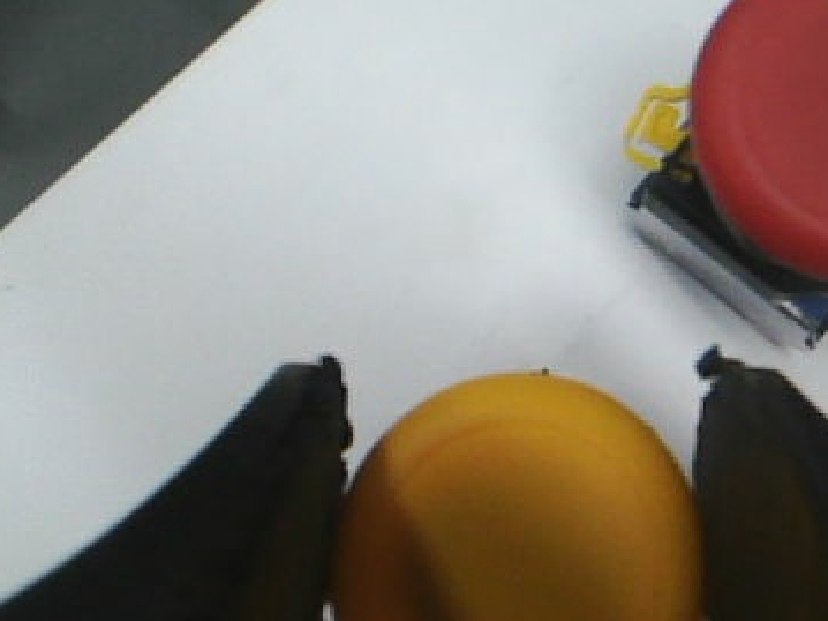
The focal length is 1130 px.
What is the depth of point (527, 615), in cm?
11.0
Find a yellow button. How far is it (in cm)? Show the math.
Pixel: (520, 552)
Edge pixels: (335, 574), (702, 574)
Size in pixels = 702 - 335 = 367 px
Real size ≈ 3.7 cm
Distance = focal length * real size / size in pixels = 1130 * 3.7 / 367 = 11.4 cm
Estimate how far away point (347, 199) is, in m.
0.198
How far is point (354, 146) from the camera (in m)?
0.200
